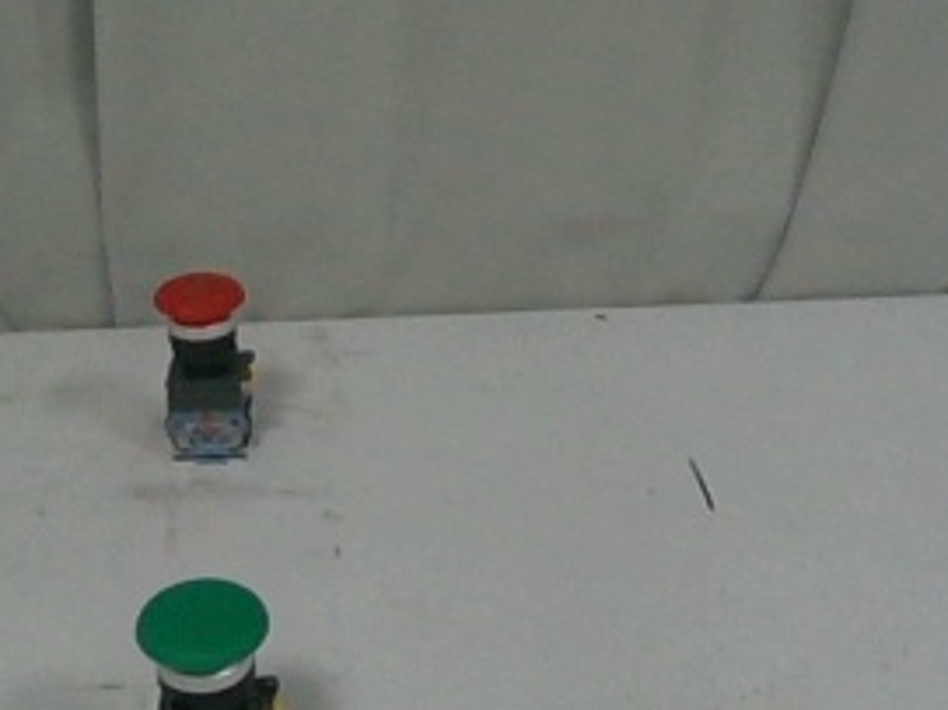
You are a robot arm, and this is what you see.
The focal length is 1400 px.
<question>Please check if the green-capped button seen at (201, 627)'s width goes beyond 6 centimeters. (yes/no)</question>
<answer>no</answer>
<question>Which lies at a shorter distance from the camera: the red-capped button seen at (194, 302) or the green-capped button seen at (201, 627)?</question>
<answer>The green-capped button, it seems.</answer>
